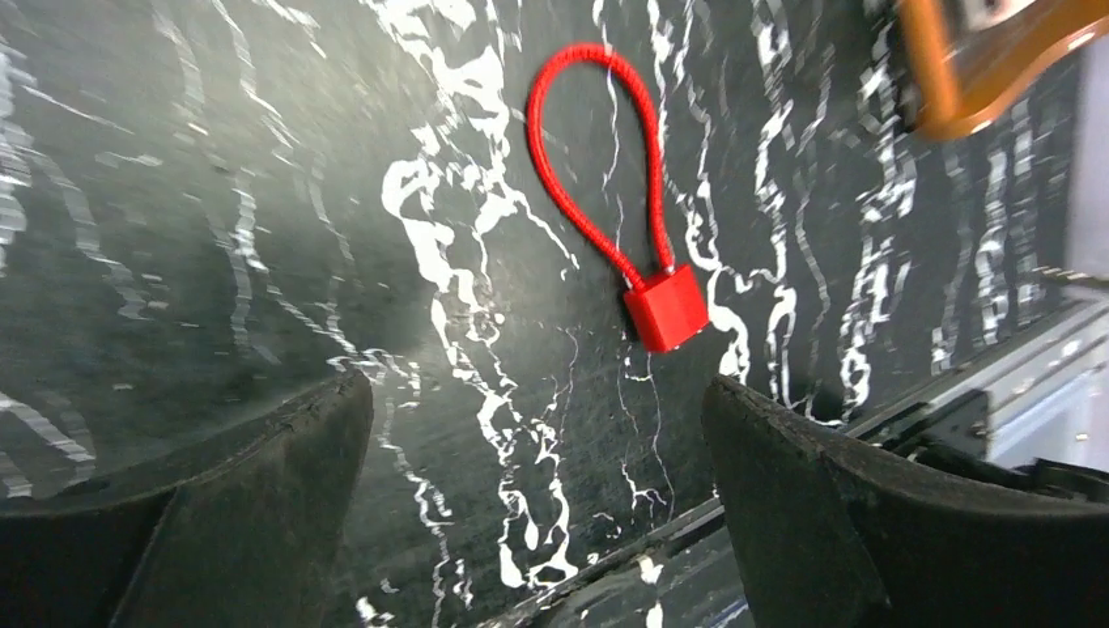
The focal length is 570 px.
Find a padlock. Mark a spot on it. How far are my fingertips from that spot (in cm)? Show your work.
Where the fingertips would meet: pixel (535, 387), depth ≈ 14.9 cm
Padlock: pixel (667, 308), depth ≈ 26.0 cm
Ahead = object depth − fingertip depth = 26.0 − 14.9 = 11.1 cm
Right of the fingertips ≈ 5.9 cm
Down from the fingertips ≈ -2.3 cm
Distance = √(ahead² + right² + down²) = √(11.1² + 5.9² + (-2.3)²) = 12.8 cm
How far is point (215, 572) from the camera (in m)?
0.079
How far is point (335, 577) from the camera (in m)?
0.233
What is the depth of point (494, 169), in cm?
23.1
